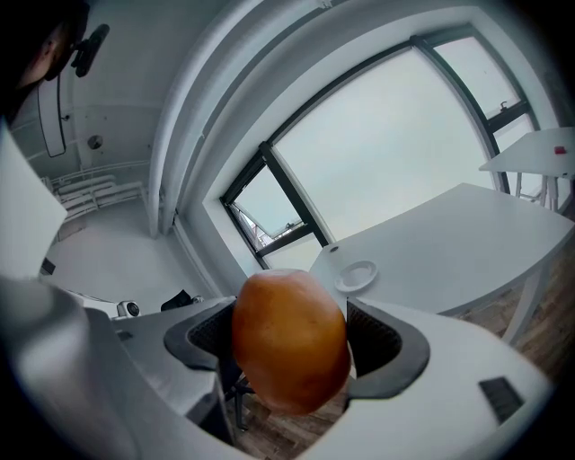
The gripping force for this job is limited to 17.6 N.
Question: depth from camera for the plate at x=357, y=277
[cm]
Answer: 40.6

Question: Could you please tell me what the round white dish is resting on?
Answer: A white table

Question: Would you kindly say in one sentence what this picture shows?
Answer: The picture shows a wide-angle view of a gripper holding an orange-brown item in a room with pale furniture and big windows.

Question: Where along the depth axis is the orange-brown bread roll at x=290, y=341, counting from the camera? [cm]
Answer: 6.2

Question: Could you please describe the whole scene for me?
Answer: A gripper with dark finger pads is holding a rounded orange-brown object in a bright room. Behind it are white tables, one with a white dish on it, and large windows with dark frames. Pale pipes run along the wall and ceiling, and part of a wood-look floor is visible.

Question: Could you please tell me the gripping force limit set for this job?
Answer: The gripping force limit for this job is 17.6 N.

